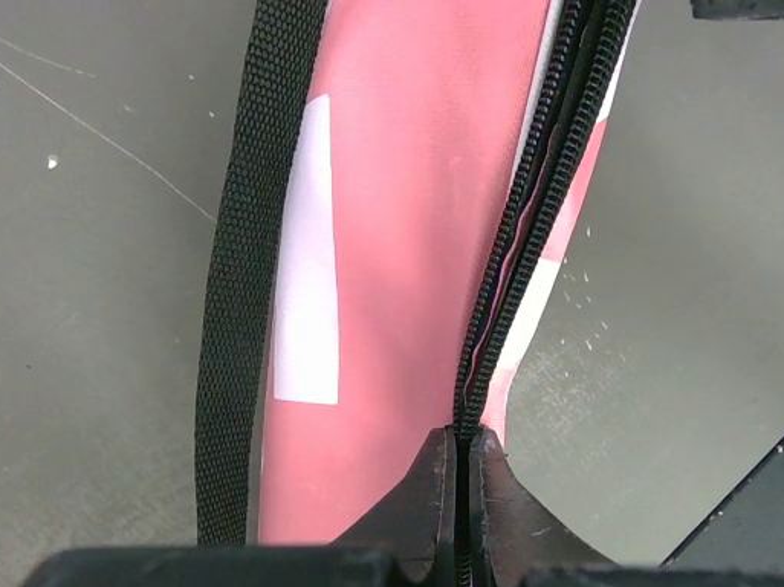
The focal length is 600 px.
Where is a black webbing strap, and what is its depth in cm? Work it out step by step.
Position in the image: (286, 34)
Opposite edges: (211, 264), (272, 273)
Apparent span = √((272 − 211)² + (273 − 264)²) = 62 px
Actual span ≈ 1.7 cm
Depth = focal length × actual span / apparent span = 600 × 1.7 / 62 = 16.5 cm
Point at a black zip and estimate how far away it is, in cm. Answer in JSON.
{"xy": [609, 22], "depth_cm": 12.4}
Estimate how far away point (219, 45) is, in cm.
24.7
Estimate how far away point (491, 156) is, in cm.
14.9
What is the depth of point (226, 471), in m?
0.17
